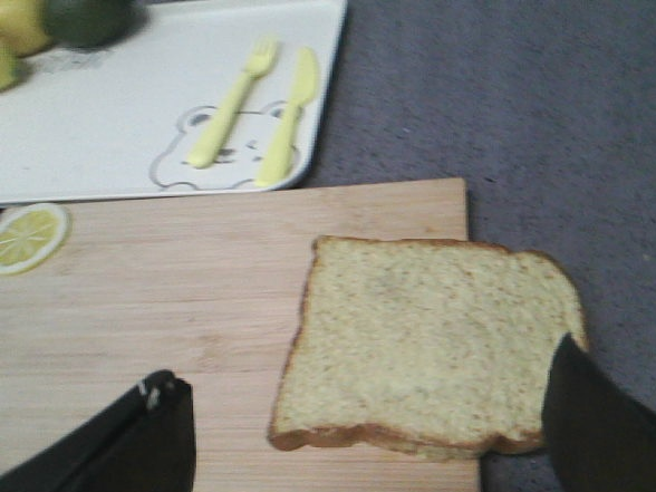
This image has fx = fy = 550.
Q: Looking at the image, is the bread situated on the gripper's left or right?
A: Relative to my fingers, the bread is on my right.
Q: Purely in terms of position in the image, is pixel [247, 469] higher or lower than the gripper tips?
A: In the image, pixel [247, 469] appears lower than the gripper tips.
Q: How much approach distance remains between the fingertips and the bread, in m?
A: The bread lies ahead of the gripper tips, along the gripper axis, by 0.141 meters.
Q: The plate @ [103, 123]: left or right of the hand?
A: To reach the plate, the hand has to go left.
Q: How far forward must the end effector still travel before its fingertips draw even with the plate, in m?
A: To be level with the plate, the gripper must still advance 0.379 meters.
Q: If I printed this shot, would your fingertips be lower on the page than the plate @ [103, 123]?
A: Yes.
